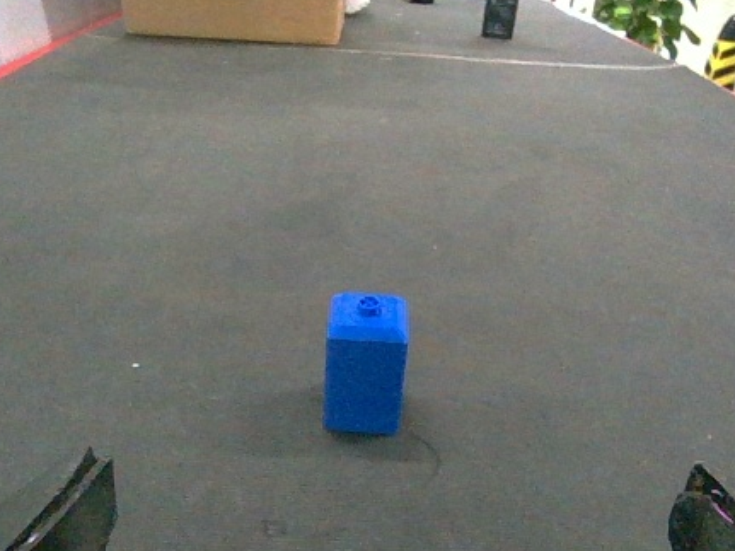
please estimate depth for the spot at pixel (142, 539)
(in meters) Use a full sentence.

Looking through the camera, the spot at pixel (142, 539) is about 0.331 m away.

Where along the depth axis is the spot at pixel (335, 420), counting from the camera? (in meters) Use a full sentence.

The depth at the spot at pixel (335, 420) is 0.404 m.

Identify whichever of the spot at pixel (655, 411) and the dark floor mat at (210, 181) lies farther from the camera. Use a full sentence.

Ranking the spot at pixel (655, 411) and the dark floor mat at (210, 181) by depth, the farther comes out as the dark floor mat at (210, 181).

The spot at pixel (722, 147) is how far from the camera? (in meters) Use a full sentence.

In this image, the depth of the spot at pixel (722, 147) is roughly 0.987 m.

